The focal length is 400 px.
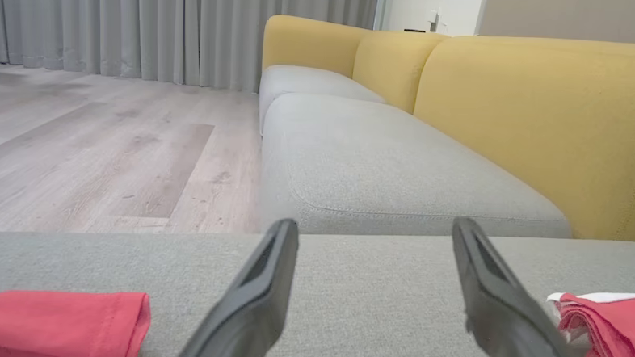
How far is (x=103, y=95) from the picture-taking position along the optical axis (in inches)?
105.34

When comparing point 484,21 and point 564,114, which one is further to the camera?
point 484,21

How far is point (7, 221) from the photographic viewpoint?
43.83 inches

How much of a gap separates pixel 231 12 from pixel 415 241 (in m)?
3.330

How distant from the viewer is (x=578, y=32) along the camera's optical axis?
1172 mm

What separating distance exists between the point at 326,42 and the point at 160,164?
4.960 feet

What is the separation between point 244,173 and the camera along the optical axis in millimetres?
1647

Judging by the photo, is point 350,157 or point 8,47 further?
point 8,47

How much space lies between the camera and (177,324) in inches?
10.81

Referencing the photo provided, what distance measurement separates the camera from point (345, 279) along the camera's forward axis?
0.343 m

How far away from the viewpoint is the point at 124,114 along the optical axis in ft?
7.508

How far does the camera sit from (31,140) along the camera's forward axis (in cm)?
172.5

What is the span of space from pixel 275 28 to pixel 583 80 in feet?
7.365

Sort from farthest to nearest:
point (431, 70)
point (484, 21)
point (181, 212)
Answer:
point (484, 21)
point (431, 70)
point (181, 212)

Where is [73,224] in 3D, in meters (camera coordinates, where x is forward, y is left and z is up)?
(1.140, 0.652, -0.125)

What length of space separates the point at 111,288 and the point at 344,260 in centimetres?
19.0

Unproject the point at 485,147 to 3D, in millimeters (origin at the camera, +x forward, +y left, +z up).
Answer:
(1088, -481, 91)

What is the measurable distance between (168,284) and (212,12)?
3.397 m

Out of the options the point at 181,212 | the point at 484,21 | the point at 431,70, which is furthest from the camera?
the point at 484,21

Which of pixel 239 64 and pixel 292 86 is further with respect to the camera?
pixel 239 64

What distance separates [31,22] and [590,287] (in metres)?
3.896

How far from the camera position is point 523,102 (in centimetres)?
94.8

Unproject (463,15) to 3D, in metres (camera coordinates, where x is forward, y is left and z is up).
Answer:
(1.898, -0.717, 0.804)
